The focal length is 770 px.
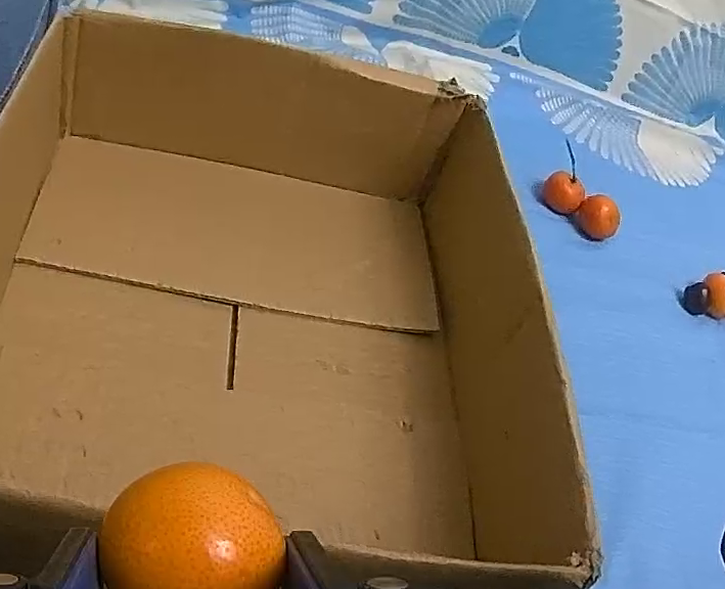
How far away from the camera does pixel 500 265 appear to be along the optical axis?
42.7 centimetres

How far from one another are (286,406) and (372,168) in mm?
205

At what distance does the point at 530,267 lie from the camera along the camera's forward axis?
1.296ft

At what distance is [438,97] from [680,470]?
1.010 ft

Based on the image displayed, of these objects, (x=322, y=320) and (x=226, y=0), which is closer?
(x=322, y=320)

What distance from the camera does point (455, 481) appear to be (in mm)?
406

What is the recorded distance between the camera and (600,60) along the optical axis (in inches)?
33.00

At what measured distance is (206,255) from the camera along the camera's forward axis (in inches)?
18.35

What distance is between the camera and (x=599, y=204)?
25.55 inches

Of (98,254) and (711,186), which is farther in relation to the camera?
(711,186)

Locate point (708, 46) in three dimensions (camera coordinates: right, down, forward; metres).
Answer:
(0.437, -0.305, 0.837)

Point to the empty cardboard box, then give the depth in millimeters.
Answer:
(504, 337), 403 millimeters

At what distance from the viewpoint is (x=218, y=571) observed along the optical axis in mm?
125

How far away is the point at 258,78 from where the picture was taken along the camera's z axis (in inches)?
19.17

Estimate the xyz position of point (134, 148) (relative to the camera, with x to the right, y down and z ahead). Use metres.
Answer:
(-0.157, -0.104, 0.512)

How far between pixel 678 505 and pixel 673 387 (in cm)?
11.0

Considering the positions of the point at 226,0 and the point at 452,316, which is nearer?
the point at 452,316

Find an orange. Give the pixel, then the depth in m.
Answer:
(192,548), 0.125 m

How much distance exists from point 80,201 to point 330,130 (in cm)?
17.6
